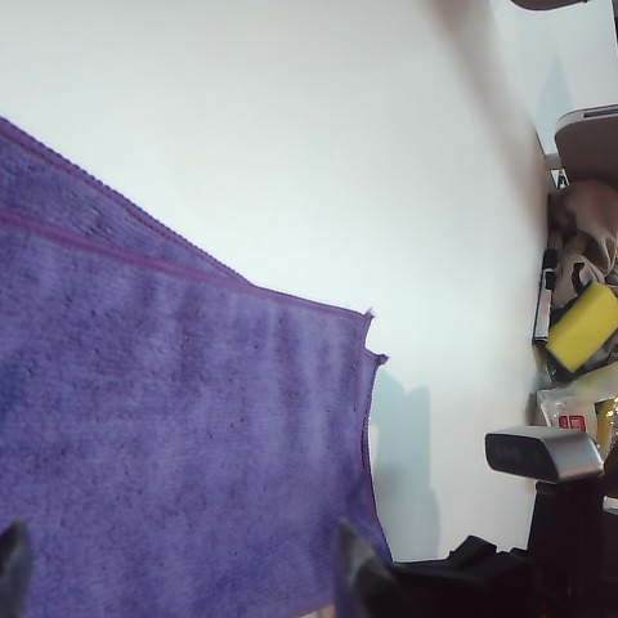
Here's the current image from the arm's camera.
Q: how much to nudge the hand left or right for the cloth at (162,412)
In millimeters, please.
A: About 19 mm left, I think.
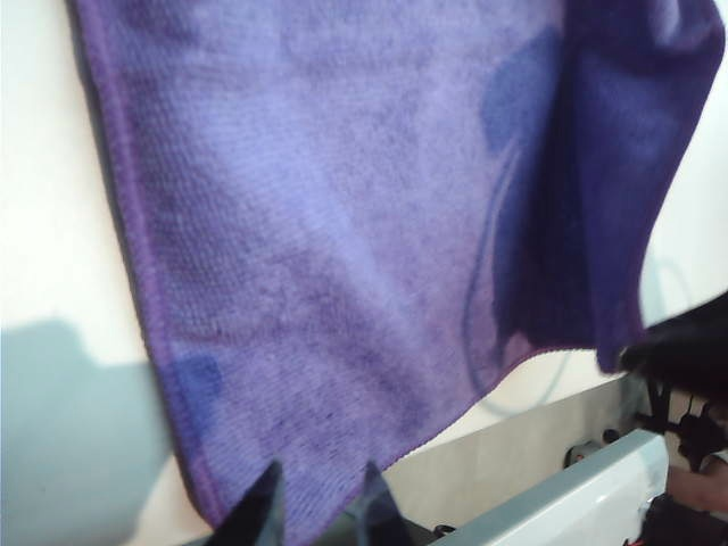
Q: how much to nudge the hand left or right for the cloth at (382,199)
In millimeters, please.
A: About 11 mm right, I think.
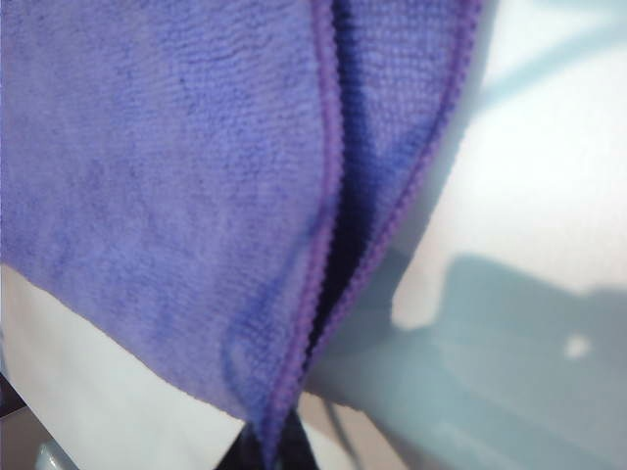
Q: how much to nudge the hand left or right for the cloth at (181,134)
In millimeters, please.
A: About 30 mm left, I think.
